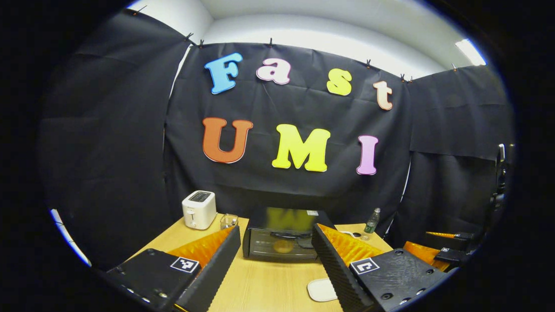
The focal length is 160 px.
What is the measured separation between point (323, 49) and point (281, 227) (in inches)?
48.83

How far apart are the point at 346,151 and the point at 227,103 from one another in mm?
800

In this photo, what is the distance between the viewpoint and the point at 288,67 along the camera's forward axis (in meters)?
0.878

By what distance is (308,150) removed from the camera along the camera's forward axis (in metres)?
0.920

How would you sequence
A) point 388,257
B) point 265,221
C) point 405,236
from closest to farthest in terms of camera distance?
point 388,257
point 265,221
point 405,236

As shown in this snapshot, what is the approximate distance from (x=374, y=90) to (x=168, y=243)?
1522 mm

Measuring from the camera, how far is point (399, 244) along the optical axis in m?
0.721

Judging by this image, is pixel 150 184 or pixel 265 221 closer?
pixel 265 221

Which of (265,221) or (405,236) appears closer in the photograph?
(265,221)

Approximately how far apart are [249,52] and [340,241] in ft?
3.924

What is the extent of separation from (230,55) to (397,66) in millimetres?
1365

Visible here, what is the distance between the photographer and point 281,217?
1.763ft

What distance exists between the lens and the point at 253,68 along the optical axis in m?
0.880

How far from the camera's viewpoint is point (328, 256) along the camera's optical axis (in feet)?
0.305

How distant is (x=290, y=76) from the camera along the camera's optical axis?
2.909 ft

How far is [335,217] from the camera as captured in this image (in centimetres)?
91.9

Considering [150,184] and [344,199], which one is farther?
[344,199]

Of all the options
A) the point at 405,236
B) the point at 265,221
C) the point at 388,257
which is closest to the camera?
the point at 388,257

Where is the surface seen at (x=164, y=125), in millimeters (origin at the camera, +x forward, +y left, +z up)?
(791, 696, 216)

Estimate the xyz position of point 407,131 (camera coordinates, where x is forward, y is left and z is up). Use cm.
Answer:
(84.4, -92.2, 20.9)

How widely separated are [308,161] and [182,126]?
801 millimetres

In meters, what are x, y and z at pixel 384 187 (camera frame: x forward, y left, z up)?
(0.893, -0.731, -0.242)

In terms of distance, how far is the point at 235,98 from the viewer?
891 millimetres
